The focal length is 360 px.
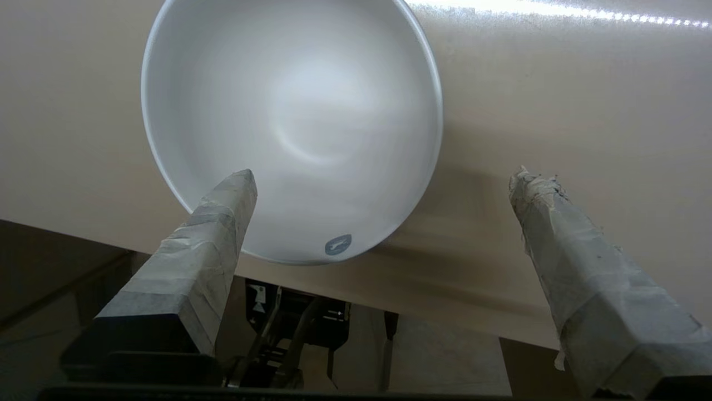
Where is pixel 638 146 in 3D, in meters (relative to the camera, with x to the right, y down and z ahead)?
(0.134, -0.027, 0.171)

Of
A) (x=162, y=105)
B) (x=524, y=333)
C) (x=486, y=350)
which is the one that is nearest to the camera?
(x=162, y=105)

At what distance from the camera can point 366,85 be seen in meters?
0.182

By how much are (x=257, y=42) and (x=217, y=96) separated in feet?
0.097

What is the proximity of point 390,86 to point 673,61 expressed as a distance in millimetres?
125

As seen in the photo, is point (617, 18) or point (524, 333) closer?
point (617, 18)

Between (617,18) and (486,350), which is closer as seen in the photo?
(617,18)

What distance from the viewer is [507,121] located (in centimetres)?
17.7

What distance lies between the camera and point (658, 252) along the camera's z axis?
0.185m

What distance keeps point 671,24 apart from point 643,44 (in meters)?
0.011

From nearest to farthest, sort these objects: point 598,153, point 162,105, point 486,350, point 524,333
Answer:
1. point 162,105
2. point 598,153
3. point 524,333
4. point 486,350

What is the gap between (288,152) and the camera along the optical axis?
18.8 centimetres

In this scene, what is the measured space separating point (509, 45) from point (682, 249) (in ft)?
0.449

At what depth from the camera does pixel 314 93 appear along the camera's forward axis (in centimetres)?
18.4

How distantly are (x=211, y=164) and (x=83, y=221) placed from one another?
148 mm

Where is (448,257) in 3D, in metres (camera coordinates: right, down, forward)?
(0.051, 0.031, 0.206)

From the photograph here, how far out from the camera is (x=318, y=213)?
0.170 m

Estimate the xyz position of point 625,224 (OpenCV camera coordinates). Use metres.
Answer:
(0.137, 0.010, 0.183)

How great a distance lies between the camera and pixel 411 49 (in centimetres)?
12.7

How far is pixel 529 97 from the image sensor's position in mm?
172

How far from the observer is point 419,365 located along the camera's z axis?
1360 millimetres

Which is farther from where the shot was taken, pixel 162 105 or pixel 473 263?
pixel 473 263

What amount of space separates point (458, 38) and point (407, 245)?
0.363 ft
